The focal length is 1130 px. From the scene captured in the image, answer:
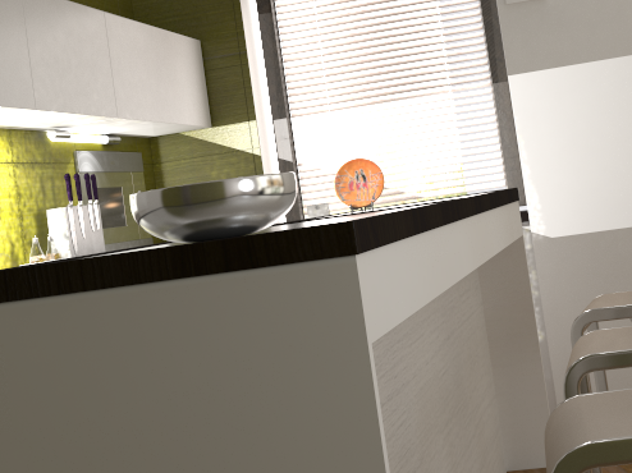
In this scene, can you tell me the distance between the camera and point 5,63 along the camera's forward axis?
3.77 metres

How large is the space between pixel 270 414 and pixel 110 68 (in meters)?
2.97

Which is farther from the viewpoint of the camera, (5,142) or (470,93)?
(470,93)

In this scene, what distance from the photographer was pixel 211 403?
6.05 ft

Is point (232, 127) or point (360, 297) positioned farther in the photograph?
point (232, 127)

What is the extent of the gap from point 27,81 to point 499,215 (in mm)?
1663

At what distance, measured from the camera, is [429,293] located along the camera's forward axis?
234 centimetres

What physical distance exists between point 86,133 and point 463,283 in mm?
1851

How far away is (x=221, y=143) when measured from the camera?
5.58 m

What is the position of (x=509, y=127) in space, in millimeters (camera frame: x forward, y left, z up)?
(5364, -928, 522)

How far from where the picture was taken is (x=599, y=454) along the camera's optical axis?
5.78ft

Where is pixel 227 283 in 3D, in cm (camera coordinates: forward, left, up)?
(183, 14, -7)

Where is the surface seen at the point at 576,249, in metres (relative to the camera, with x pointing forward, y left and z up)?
(5.06, -1.17, -0.06)

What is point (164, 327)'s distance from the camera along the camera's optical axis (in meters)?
1.86

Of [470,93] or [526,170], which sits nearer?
[526,170]

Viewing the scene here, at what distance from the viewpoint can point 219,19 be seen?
218 inches

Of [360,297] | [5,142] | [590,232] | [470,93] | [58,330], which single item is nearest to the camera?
[360,297]

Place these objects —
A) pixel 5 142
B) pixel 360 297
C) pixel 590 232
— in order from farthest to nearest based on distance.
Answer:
pixel 590 232
pixel 5 142
pixel 360 297

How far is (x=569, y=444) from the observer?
5.96 feet

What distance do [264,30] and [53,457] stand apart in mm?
3986

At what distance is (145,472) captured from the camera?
1.88 metres

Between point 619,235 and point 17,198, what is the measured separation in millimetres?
2558

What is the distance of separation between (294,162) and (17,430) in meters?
3.81
